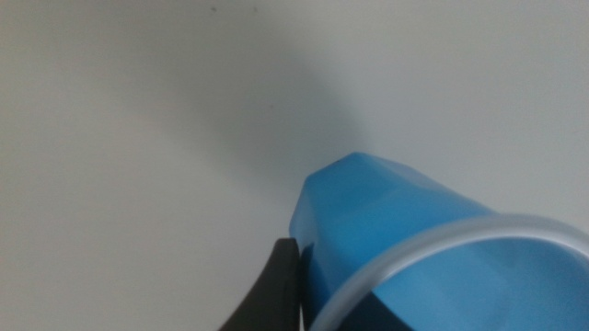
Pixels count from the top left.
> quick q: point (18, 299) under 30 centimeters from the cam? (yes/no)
Yes
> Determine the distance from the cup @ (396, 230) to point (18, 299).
Roughly 16.0 centimeters
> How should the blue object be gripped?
Gently, by its sides.
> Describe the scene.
A blue, cup-like object with a pale, curved rim fills the lower right of the view, against a plain greyish surface. Dark parts, probably from the gripper, show at the bottom edge beside it. The rest of the surface is mostly empty, with a soft shadow and a few tiny specks.
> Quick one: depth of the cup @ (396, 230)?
Roughly 17.4 centimeters
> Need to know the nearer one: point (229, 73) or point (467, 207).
Point (229, 73)
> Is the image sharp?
No, it's quite blurry.
